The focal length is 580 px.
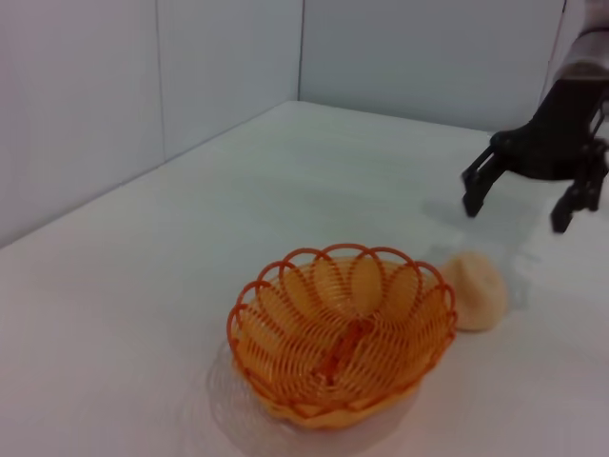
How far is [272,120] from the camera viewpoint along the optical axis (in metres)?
0.88

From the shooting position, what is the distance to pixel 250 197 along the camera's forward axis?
0.62 m

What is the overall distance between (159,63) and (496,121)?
1.738 feet

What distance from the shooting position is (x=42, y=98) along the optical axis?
497mm

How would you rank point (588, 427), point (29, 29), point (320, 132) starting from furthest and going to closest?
1. point (320, 132)
2. point (29, 29)
3. point (588, 427)

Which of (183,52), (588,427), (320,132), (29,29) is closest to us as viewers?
(588,427)

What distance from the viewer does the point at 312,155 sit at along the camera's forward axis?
2.479 feet

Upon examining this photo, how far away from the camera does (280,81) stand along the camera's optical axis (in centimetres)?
91.9

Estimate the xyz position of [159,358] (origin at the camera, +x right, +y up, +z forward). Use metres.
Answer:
(-0.092, -0.085, 0.387)

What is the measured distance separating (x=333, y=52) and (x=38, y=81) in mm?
553

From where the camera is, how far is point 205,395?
1.182 feet

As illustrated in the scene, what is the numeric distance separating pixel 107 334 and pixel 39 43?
0.818ft

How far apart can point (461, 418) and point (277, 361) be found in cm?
11.9

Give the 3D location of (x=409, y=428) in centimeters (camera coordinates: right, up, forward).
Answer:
(6.7, -11.9, 34.9)

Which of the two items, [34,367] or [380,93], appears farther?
[380,93]

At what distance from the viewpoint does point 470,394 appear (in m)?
0.38

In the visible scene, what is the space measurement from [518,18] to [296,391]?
2.282 ft

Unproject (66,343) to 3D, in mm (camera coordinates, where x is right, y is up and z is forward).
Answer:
(-156, -76, 394)

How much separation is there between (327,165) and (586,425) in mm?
444

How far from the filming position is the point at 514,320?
0.46 meters

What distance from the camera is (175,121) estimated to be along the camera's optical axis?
26.97 inches

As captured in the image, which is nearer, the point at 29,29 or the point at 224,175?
the point at 29,29
